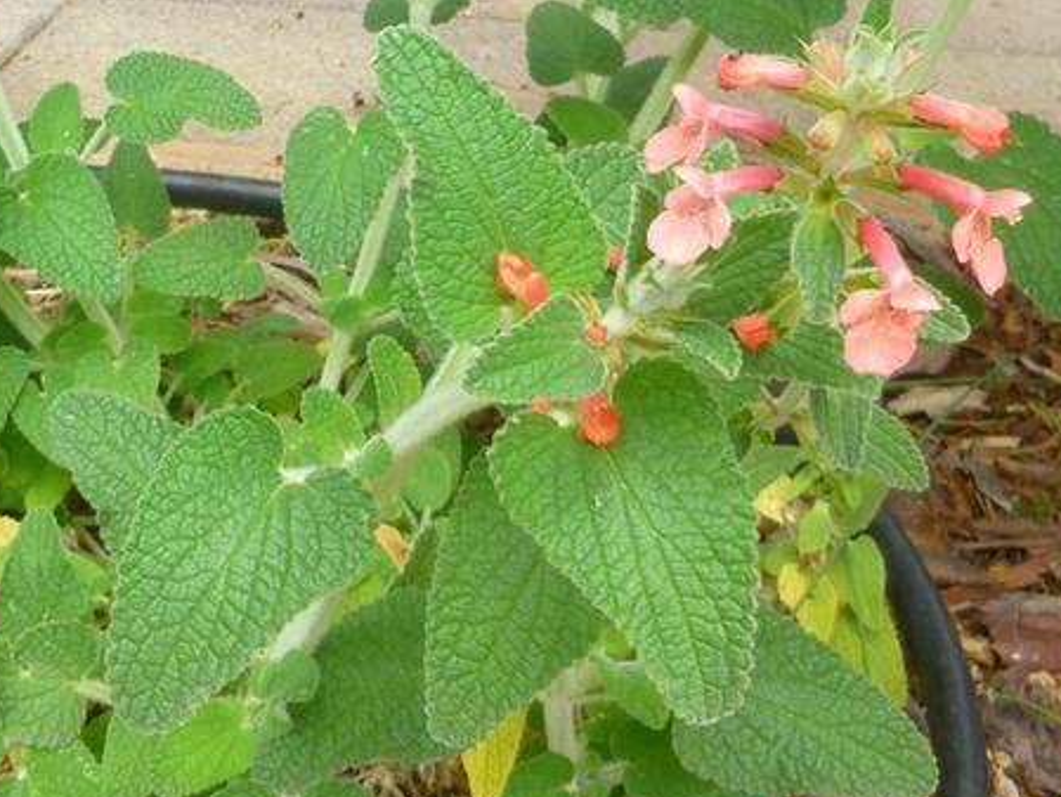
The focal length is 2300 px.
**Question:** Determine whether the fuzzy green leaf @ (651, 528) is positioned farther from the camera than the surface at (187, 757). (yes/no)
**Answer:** No

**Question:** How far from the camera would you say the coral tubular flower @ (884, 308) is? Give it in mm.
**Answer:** 407

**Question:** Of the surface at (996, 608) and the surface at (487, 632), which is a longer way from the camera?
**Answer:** surface at (996, 608)

